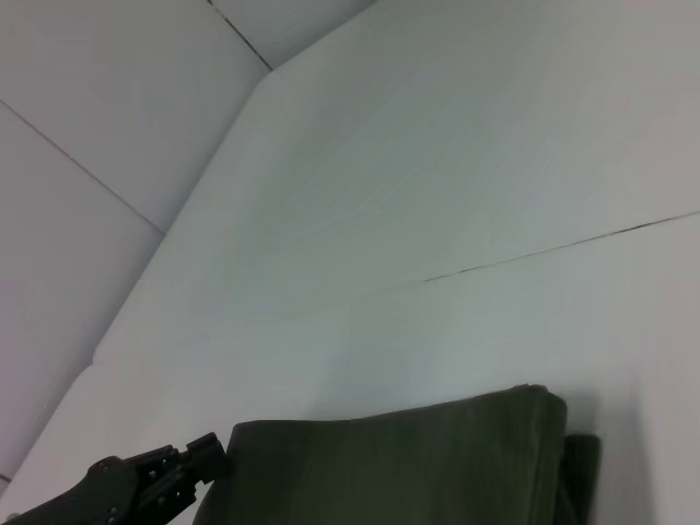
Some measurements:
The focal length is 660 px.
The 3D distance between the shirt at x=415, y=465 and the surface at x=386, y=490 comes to 1.9 cm.
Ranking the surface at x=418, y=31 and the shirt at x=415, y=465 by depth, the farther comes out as the surface at x=418, y=31.
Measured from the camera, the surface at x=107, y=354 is 81.9 cm away.
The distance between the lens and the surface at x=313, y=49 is 105.4 cm.
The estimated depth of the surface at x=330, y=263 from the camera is 58.1 cm.
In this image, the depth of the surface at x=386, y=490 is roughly 33.1 cm.
